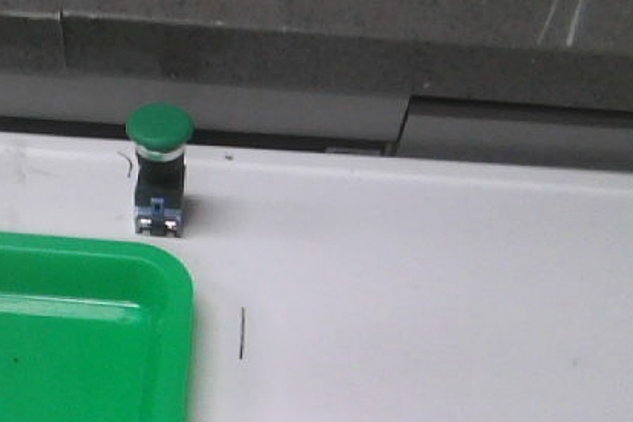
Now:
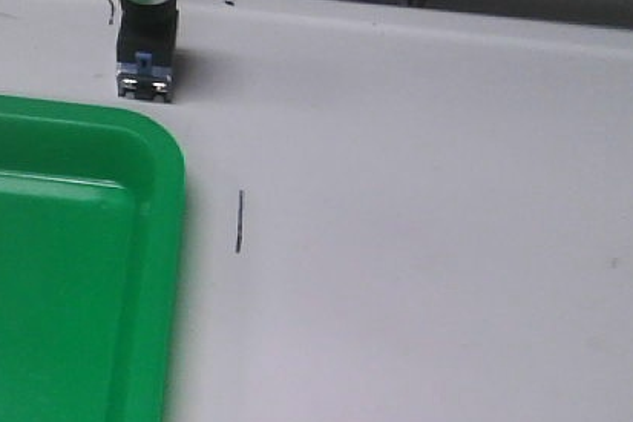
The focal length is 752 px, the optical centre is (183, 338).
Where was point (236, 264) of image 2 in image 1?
[241, 370]
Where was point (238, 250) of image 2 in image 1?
[241, 358]
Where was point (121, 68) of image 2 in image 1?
[138, 211]
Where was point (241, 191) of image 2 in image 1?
[243, 308]
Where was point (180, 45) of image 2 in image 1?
[187, 192]
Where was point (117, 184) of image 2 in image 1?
[135, 305]
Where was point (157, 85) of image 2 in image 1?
[168, 223]
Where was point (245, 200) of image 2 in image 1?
[247, 315]
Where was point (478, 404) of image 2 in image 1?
out of view
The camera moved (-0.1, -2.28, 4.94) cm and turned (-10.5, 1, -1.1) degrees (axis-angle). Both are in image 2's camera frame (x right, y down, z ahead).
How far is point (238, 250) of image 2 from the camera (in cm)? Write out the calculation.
Same point in image 1: (241, 358)
Lens distortion: small
Without the rotation = (241, 358) rotated by (10.5, -1, 1.1) degrees = (229, 220)
Parallax in y = 220 - 250 = -30 px
Pixels from centre = 220 - 338 = -118 px
Depth = (focal length × move down - pixels from centre × move ahead) / parallax = (752 × (-2.28) - (-118) × 4.94) / (-30) = (-1714.56 - (-582.92)) / (-30) = -1131.64 / (-30) = 37.7 cm
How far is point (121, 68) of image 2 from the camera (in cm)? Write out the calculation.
Same point in image 1: (138, 211)
Lens distortion: small
Without the rotation = (138, 211) rotated by (10.5, -1, 1.1) degrees = (126, 62)
Parallax in y = 62 - 68 = -6 px, too small to triangulate
Estimated depth ≈ 39.5 cm
